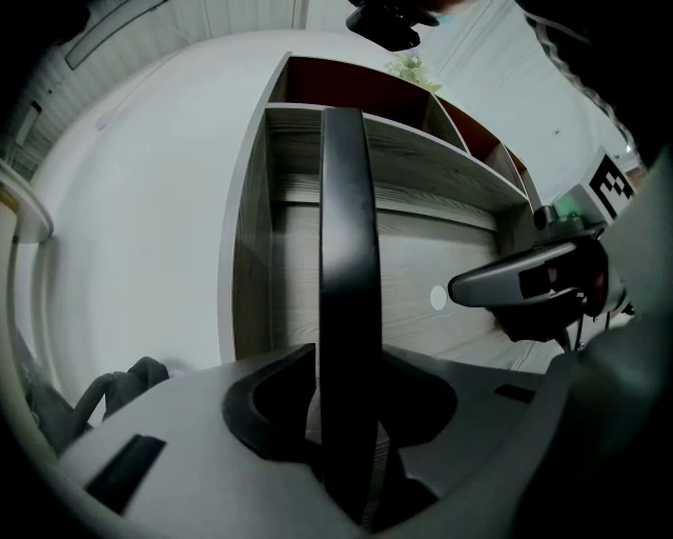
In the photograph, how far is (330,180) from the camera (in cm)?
7.6

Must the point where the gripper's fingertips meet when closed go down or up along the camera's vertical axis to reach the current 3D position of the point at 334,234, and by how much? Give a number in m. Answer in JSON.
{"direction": "up", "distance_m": 0.070}

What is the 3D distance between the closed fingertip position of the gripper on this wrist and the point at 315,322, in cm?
14.2

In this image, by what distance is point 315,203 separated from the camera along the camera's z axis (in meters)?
0.261

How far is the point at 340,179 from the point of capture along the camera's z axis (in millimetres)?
77

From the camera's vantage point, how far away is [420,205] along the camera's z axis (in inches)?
11.80

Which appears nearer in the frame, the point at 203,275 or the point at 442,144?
the point at 442,144

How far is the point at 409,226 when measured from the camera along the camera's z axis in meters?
0.299

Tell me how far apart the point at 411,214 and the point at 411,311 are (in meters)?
0.196

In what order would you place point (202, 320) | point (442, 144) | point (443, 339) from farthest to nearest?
point (443, 339) → point (202, 320) → point (442, 144)

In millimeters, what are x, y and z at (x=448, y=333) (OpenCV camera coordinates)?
(240, 139, 287)

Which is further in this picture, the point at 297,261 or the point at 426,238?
the point at 426,238

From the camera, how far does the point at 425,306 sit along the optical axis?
0.283 metres

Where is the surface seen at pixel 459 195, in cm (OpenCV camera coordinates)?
(28.4, -17.1, 29.7)

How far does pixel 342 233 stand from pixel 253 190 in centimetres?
12.0

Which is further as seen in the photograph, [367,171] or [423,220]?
[423,220]

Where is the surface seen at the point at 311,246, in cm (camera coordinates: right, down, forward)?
(-4.1, -3.6, 25.6)

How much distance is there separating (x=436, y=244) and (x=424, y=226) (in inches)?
1.90

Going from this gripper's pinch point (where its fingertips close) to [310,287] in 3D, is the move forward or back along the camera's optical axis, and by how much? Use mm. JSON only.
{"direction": "forward", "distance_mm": 138}

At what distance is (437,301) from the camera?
0.291 m

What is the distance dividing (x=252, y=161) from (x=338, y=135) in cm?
8.9

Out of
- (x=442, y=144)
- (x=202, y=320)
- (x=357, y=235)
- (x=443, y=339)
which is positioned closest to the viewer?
(x=357, y=235)

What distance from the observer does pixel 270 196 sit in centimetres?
21.4

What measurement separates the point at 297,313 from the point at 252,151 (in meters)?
0.216

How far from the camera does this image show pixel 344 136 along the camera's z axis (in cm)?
8.0

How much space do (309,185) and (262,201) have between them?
0.116 meters

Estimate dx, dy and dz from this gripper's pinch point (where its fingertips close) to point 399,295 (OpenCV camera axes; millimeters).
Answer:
(104, -5, 165)
